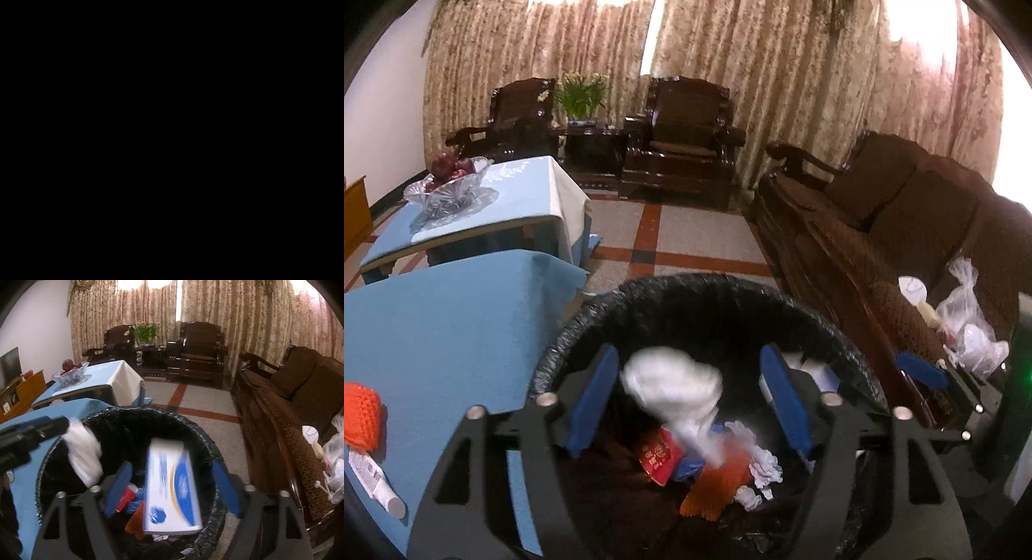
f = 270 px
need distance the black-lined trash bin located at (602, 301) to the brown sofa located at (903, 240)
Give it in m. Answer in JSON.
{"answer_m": 1.33}
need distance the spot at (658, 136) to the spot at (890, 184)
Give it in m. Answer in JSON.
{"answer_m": 1.81}
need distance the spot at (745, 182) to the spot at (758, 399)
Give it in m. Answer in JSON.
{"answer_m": 2.54}
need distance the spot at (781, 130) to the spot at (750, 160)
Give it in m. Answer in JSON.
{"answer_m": 0.46}
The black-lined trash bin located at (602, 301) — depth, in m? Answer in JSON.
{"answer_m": 0.25}
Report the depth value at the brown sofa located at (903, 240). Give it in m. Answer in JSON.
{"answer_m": 0.95}
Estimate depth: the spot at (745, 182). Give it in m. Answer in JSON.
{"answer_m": 2.54}
